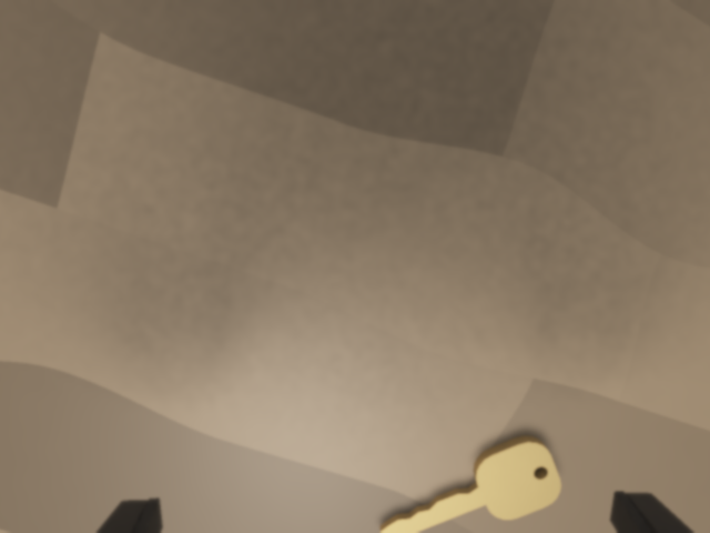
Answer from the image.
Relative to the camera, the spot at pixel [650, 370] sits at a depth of 16.4 cm.
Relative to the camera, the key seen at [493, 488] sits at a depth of 16.7 cm.
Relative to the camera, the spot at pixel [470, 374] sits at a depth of 16.2 cm.
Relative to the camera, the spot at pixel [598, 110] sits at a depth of 14.6 cm.
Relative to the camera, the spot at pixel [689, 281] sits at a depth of 15.8 cm.
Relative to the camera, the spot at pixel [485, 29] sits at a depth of 14.1 cm.
